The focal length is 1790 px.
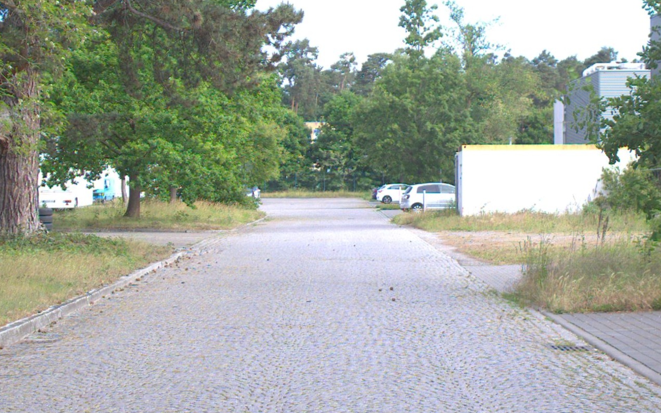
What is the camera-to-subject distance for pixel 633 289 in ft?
74.9

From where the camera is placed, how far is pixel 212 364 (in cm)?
1553

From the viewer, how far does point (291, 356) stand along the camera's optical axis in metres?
16.2

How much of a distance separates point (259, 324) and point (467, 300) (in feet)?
18.0

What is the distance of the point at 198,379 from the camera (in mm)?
14228

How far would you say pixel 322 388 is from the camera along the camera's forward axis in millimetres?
13558

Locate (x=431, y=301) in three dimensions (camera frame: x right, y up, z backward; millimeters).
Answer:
(1378, -1274, -24255)

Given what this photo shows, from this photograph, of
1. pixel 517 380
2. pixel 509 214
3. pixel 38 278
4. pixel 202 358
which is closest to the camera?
pixel 517 380

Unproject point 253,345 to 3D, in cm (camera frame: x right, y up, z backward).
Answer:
(-75, -135, -1744)

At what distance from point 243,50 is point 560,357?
2338 cm

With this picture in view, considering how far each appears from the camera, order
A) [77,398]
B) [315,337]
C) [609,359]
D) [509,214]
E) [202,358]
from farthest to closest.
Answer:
[509,214], [315,337], [609,359], [202,358], [77,398]

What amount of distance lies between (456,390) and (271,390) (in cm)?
148

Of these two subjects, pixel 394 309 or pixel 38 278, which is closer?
pixel 394 309

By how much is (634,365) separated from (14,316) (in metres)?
6.78

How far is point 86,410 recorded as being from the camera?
1235 cm

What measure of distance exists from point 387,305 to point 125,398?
10.3m

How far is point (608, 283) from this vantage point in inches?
916

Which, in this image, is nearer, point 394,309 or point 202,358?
point 202,358

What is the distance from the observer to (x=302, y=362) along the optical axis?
15.6m

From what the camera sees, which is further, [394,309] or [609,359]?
[394,309]

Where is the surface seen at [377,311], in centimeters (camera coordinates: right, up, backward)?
(58, -128, -2200)

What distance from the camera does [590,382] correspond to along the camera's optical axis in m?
14.5

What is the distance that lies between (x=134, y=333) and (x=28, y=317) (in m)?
1.48
